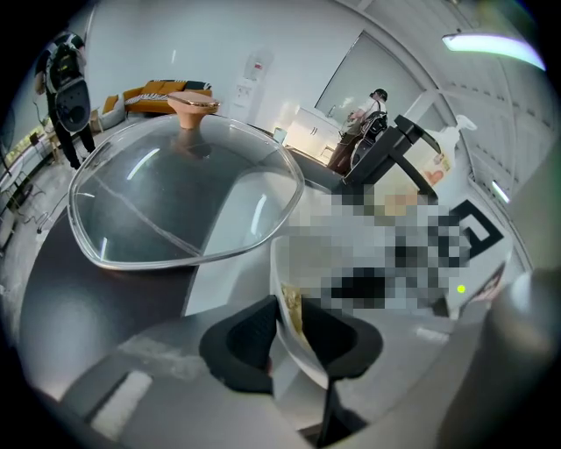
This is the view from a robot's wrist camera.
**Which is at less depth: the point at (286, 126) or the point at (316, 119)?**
point at (316, 119)

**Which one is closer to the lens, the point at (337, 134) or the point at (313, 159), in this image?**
point at (337, 134)

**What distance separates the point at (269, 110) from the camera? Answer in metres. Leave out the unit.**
1.7

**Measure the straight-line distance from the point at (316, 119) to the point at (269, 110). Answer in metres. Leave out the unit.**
0.8

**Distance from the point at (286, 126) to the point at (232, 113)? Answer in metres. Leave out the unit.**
0.9

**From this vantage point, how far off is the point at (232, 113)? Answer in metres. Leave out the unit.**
1.6

